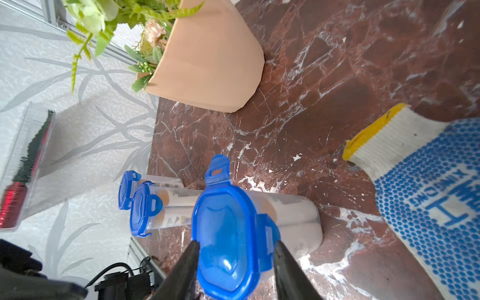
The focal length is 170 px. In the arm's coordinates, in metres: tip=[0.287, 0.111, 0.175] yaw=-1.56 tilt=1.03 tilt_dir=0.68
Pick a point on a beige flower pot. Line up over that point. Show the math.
Beige flower pot: pixel (209, 70)
Where the gripper would land: (268, 239)
Error right in the picture: about -0.107 m
Error up in the picture: about 0.201 m
Picture right, in the arm's axes = (cos(yaw), sin(yaw)) = (cos(-1.56), sin(-1.56)) = (0.011, -1.000)
Picture up, in the arm's axes = (-sin(yaw), cos(yaw)) = (1.000, 0.011)
Move = error right * picture right + error up * picture up = -0.107 * (0.011, -1.000) + 0.201 * (1.000, 0.011) = (0.200, 0.109) m
Target = tip + move = (0.287, 0.111) + (0.200, 0.109) = (0.487, 0.220) m
Distance to move = sqrt(0.200^2 + 0.109^2) = 0.228 m
Lined up to begin with (within 0.02 m)? 0.228 >= 0.02, so no
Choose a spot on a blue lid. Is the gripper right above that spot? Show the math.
Blue lid: pixel (130, 175)
Where the gripper would land: (268, 239)
Error right in the picture: about -0.381 m
Error up in the picture: about 0.077 m
Picture right, in the arm's axes = (cos(yaw), sin(yaw)) = (cos(-1.56), sin(-1.56)) = (0.011, -1.000)
Picture up, in the arm's axes = (-sin(yaw), cos(yaw)) = (1.000, 0.011)
Move = error right * picture right + error up * picture up = -0.381 * (0.011, -1.000) + 0.077 * (1.000, 0.011) = (0.073, 0.382) m
Target = tip + move = (0.287, 0.111) + (0.073, 0.382) = (0.360, 0.493) m
Distance to move = sqrt(0.073^2 + 0.382^2) = 0.389 m
Lined up (within 0.02 m)? 0.389 >= 0.02, so no
